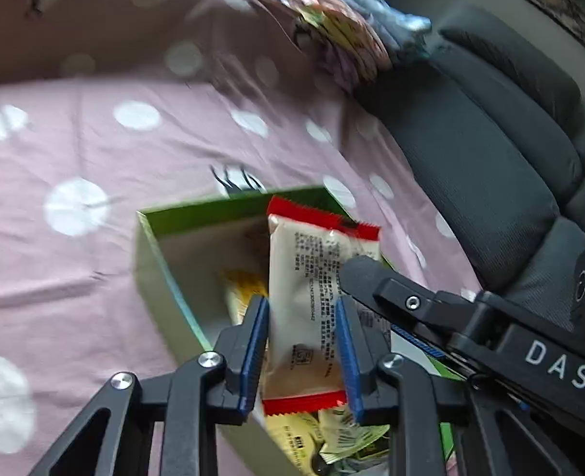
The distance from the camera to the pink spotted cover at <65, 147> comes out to 25.5 centimetres.
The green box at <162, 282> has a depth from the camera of 17.1 centimetres.
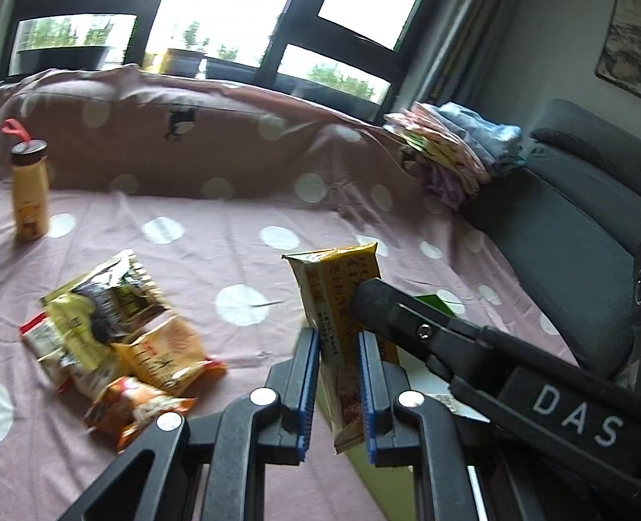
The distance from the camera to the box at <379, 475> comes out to 21.1 centimetres.
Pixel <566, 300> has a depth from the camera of 59.5 centimetres.
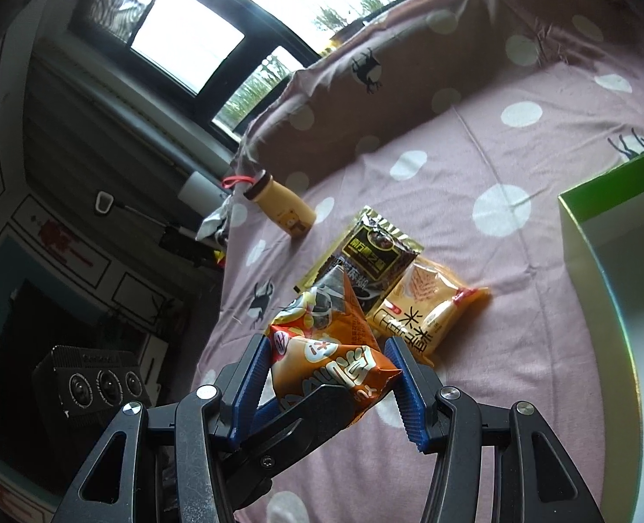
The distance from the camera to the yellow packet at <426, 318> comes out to 19.6 centimetres.
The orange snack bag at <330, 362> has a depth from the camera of 9.8 centimetres.
